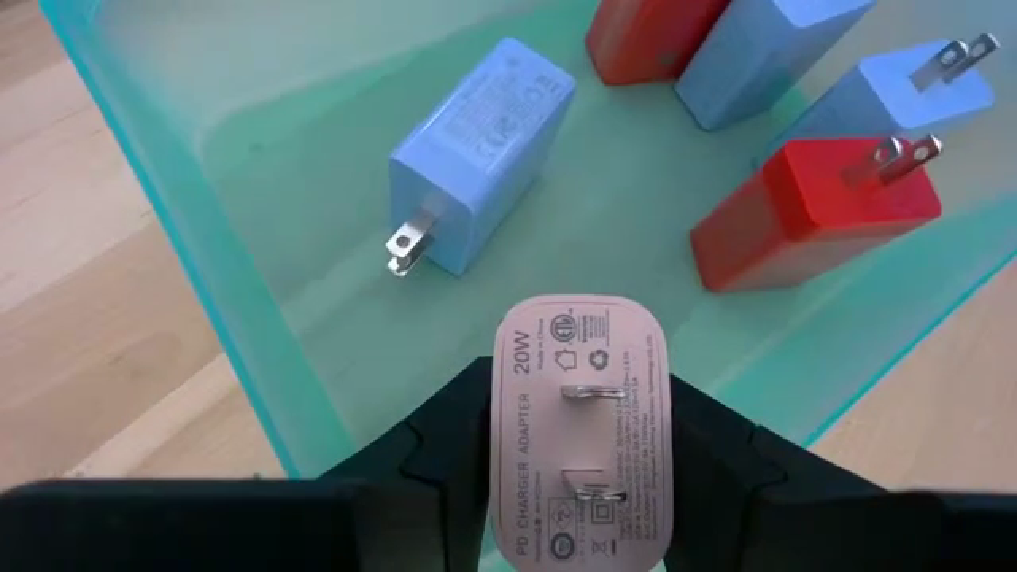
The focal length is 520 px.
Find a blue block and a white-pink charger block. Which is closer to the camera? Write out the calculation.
Blue block: pixel (477, 146), depth ≈ 13.2 cm
White-pink charger block: pixel (580, 426), depth ≈ 7.8 cm
Comparison: 7.8 < 13.2
Closer to the camera: white-pink charger block
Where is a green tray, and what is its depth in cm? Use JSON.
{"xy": [223, 207], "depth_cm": 16.2}
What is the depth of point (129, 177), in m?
0.162
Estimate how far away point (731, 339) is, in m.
0.183
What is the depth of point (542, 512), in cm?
7.6
